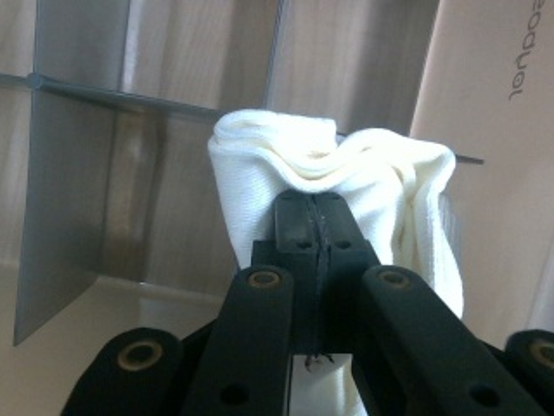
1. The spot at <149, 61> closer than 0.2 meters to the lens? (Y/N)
Y
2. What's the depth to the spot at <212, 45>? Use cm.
~13.9 centimeters
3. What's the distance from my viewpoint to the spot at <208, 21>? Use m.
~0.138 meters
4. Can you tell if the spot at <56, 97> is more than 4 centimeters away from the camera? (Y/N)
Y
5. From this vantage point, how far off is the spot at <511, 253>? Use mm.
~82 millimeters
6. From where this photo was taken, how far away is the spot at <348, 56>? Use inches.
~5.5 inches
